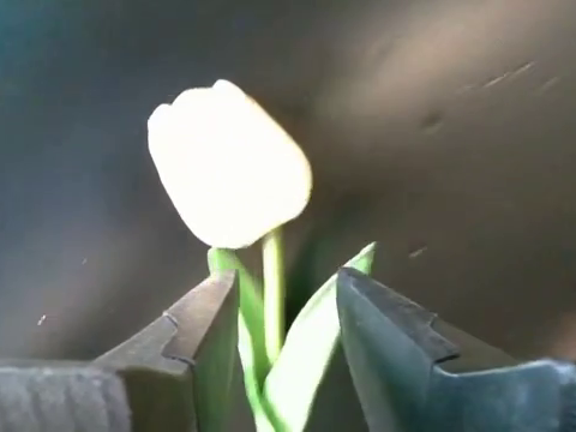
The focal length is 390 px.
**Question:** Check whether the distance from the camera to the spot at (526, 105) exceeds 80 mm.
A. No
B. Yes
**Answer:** B

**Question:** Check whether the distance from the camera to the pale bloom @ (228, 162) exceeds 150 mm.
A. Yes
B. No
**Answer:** B

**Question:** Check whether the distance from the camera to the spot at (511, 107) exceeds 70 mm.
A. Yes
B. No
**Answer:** A

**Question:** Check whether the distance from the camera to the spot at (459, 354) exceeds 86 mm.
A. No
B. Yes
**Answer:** A

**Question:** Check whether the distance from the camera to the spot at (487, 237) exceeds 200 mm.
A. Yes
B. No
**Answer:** B

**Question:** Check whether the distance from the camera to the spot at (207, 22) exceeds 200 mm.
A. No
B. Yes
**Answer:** A

